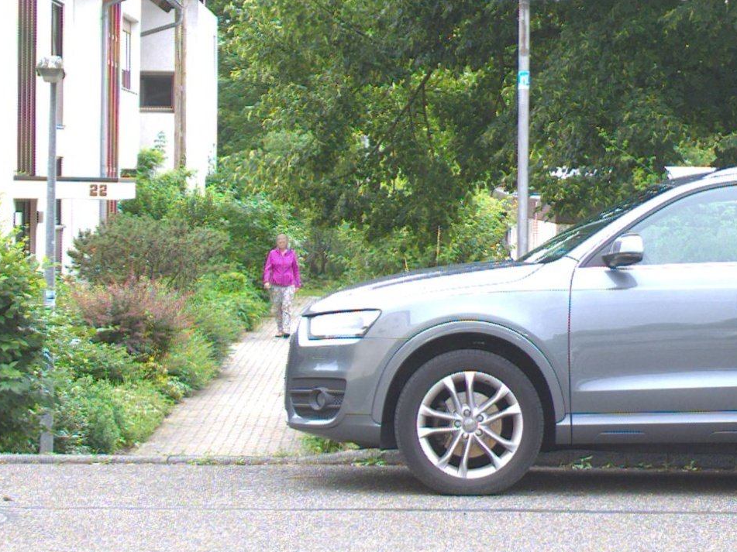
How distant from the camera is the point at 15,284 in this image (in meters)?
17.0

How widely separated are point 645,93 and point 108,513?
7.36 metres

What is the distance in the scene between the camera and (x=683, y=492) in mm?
12790

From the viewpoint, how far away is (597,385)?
40.4 feet

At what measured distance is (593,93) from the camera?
59.3ft

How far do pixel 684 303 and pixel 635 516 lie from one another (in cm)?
122

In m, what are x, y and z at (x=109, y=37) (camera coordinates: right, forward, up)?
(-4.87, 50.15, 4.47)

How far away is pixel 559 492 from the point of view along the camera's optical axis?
12751 millimetres

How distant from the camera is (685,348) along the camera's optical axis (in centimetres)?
1236

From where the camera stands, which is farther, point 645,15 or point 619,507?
point 645,15

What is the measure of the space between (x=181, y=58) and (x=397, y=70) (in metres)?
42.6

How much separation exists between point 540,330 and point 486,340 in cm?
33

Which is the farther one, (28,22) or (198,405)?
(28,22)

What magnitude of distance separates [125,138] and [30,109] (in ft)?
37.5

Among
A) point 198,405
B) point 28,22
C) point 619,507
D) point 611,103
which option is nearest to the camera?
point 619,507

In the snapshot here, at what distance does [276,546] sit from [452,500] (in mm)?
1861

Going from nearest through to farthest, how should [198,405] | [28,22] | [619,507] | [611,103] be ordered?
1. [619,507]
2. [611,103]
3. [198,405]
4. [28,22]

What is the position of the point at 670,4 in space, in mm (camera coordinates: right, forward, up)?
(2069, 18096, 1853)

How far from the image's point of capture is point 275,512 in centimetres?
1175

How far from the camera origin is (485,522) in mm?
11424

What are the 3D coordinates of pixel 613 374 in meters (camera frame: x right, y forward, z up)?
(1.14, 12.33, -0.45)

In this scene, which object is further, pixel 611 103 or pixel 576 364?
pixel 611 103

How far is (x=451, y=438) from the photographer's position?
488 inches
